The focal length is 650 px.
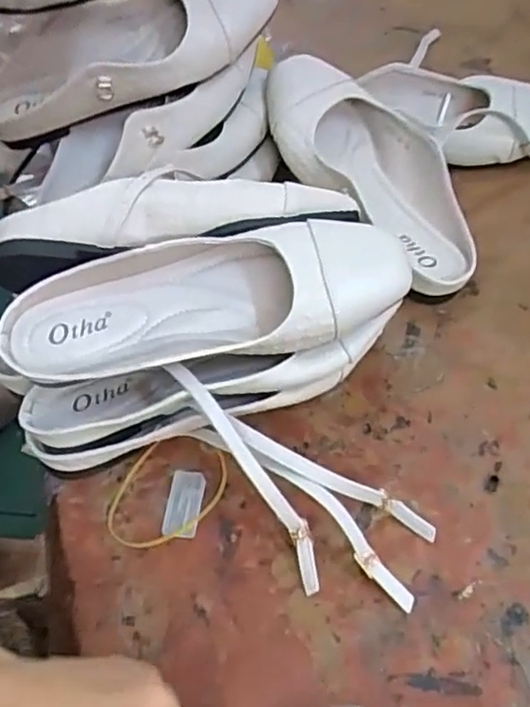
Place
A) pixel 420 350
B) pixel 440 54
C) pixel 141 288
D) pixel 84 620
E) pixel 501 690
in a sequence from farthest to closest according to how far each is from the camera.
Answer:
pixel 440 54 > pixel 420 350 > pixel 141 288 > pixel 84 620 > pixel 501 690

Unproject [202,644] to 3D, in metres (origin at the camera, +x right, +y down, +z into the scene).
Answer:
(-0.032, 0.149, 0.338)

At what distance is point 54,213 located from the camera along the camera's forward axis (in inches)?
15.68

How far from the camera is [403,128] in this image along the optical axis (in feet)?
1.592

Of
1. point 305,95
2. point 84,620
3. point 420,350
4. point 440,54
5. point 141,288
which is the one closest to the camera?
point 84,620

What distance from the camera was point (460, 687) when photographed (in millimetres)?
317

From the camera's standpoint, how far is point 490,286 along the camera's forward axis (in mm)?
466

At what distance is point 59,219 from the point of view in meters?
0.398

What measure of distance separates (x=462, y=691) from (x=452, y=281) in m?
0.246

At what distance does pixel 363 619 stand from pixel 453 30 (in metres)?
0.638

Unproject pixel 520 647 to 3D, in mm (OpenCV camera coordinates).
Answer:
(127, 146, 326)

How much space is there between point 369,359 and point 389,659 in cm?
18.0

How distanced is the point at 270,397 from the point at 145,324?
0.279ft

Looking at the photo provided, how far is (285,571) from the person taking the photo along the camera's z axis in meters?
0.359

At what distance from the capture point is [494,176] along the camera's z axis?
1.737ft

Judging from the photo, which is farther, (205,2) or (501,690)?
(205,2)

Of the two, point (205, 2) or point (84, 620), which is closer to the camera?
point (84, 620)

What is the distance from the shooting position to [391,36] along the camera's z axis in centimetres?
67.3

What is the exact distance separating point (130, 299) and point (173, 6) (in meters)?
0.241

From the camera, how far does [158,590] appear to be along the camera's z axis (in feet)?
1.176

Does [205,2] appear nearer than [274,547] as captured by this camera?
No

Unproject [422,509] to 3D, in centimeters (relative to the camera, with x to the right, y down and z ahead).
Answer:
(8.8, 8.7, 36.6)

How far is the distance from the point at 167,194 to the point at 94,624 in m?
0.251
